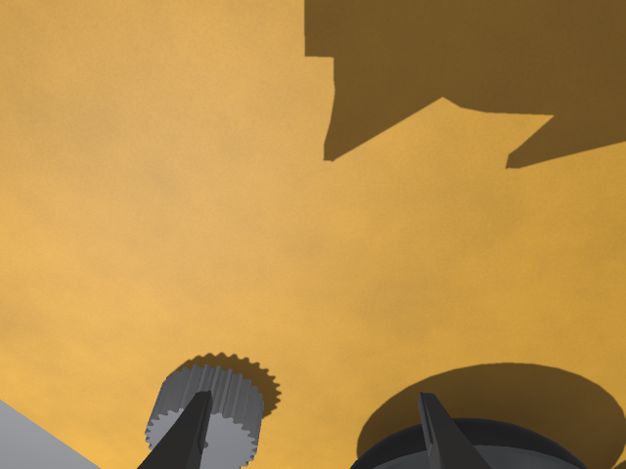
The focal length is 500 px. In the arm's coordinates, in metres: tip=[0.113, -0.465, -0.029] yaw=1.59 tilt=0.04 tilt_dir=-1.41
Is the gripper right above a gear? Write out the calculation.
Gear: at (226, 415)
Spot straight below the gripper: (324, 239)
Gap right in the image ≈ -0.038 m
Gap up in the image ≈ -0.075 m
Image right, in the arm's axes = (cos(yaw), sin(yaw)) = (cos(1.59), sin(1.59)) = (-0.019, 1.000)
Image up, in the arm's axes = (-sin(yaw), cos(yaw)) = (-1.000, -0.019)
Move = gap right · image right + gap up · image up = -0.038 · (-0.019, 1.000) + (-0.075) · (-1.000, -0.019) = (0.076, -0.037) m
Goal = tip + move = (0.113, -0.465) + (0.076, -0.037) = (0.189, -0.502) m
Distance to move = √(0.076² + (-0.037)²) = 0.085 m
Lined up (within 0.02 m)? 0.085 ≥ 0.02, so no
